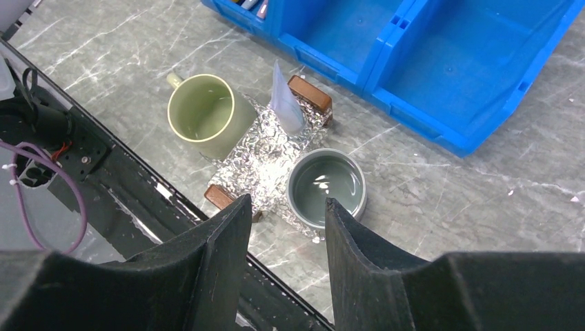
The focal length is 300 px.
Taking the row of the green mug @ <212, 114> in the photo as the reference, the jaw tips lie below it.
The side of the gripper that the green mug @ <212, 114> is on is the left.
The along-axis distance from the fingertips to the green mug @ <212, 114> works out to 27.2 centimetres.
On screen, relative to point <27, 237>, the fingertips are higher.
